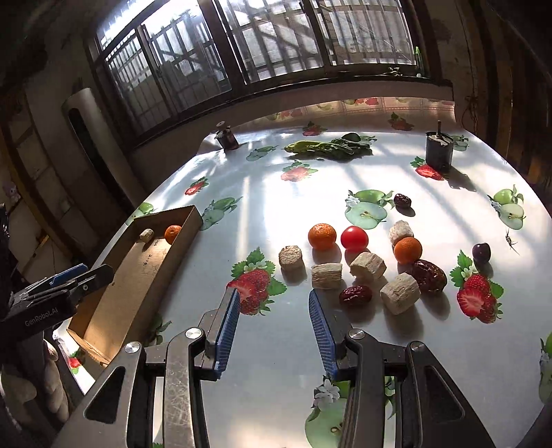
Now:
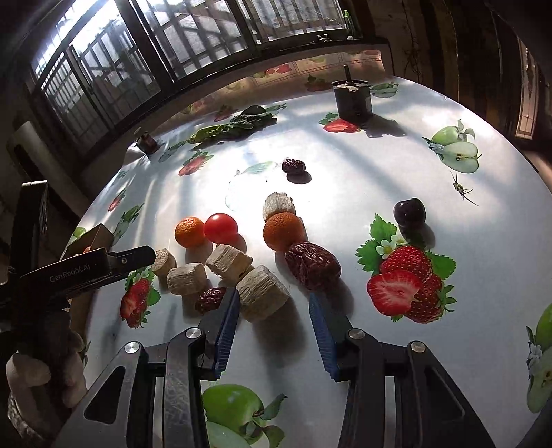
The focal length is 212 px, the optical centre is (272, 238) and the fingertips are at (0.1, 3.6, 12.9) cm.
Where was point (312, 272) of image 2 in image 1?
[434, 281]
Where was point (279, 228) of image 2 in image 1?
[412, 248]
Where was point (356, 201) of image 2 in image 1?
[448, 238]
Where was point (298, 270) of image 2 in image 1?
[422, 279]
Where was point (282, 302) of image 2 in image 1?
[415, 300]
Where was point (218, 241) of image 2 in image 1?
[350, 248]
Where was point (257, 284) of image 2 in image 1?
[410, 286]
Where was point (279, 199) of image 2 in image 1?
[406, 226]
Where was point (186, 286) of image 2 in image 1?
[333, 281]
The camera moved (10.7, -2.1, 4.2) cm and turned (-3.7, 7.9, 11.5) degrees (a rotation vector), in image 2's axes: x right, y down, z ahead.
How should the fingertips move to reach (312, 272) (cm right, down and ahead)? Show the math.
Match in image 1: (434, 281)
Lens distortion: too large to triangulate
Estimated depth ~ 12.9 cm
Right of the camera = (x - centre x) * depth / focal length = (312 - 272) * 12.9 / 212 = 2.4 cm
Down from the camera = (y - centre y) * depth / focal length = (272 - 238) * 12.9 / 212 = 2.1 cm
From the fingertips = (right, down, depth) - fingertips = (2.4, 2.1, 12.9) - (0.1, 3.6, 12.9) = (2.3, -1.5, 0.0) cm
Between the fingers? maybe
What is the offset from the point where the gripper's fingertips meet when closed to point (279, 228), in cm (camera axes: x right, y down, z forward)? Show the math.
Match in image 1: (412, 248)
Lens distortion: too large to triangulate
Estimated depth ~ 15.7 cm
Right of the camera = (x - centre x) * depth / focal length = (279 - 272) * 15.7 / 212 = 0.5 cm
Down from the camera = (y - centre y) * depth / focal length = (228 - 238) * 15.7 / 212 = -0.7 cm
From the fingertips = (right, down, depth) - fingertips = (0.5, -0.7, 15.7) - (0.1, 3.6, 12.9) = (0.4, -4.3, 2.8) cm
Between the fingers? no
